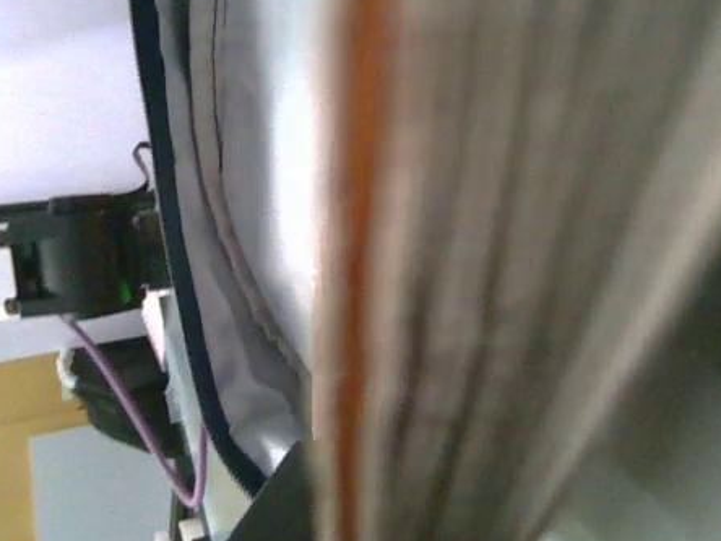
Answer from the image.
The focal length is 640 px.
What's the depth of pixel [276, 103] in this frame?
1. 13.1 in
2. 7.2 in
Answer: 2
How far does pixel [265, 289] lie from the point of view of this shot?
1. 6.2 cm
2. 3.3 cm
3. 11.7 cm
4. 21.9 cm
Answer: 4
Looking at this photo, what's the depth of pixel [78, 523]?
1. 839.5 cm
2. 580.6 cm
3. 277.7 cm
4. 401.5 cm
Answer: 3
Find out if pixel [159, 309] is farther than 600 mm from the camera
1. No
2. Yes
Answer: 2
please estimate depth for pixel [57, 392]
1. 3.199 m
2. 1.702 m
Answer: 1
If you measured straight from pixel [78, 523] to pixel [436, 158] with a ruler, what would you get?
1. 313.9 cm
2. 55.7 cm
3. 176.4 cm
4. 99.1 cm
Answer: 1
